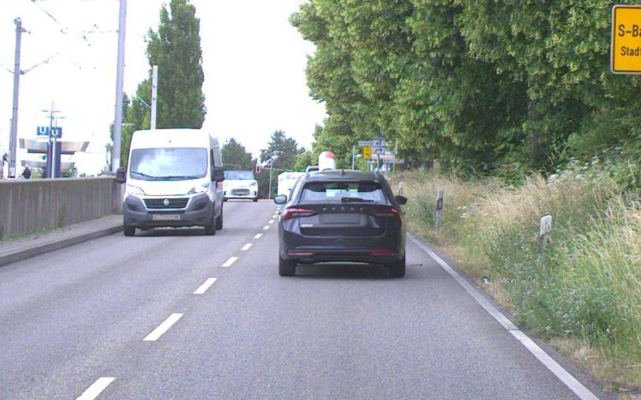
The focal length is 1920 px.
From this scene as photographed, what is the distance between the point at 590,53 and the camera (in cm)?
2230

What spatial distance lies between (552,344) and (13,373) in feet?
17.1

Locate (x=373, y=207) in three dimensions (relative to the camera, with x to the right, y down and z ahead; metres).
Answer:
(0.69, 0.10, 25.16)

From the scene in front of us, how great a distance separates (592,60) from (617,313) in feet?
19.5

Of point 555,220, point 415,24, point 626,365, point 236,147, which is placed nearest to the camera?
point 626,365

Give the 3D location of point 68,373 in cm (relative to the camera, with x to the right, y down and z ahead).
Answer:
(-188, 129, 1432)

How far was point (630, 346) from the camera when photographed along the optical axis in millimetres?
16483

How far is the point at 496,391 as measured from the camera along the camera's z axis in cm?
1347

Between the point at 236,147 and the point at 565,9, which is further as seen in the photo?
the point at 236,147

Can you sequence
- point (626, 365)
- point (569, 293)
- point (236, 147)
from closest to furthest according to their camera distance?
1. point (626, 365)
2. point (569, 293)
3. point (236, 147)

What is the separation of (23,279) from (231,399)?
13.6 metres

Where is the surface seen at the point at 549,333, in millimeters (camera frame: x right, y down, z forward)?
(2120, 1226, 17732)

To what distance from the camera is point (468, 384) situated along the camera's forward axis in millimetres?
13835

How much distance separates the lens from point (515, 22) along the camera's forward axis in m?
24.2

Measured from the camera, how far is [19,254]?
3008cm

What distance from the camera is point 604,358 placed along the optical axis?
51.0 ft

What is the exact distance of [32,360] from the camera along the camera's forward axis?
15.2 meters

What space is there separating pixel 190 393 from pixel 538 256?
401 inches

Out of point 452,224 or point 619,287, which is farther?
point 452,224

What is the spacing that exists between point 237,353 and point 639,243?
4.63 meters

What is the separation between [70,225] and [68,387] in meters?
27.8

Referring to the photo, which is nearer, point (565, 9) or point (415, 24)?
point (565, 9)

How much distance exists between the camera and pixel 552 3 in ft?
75.4
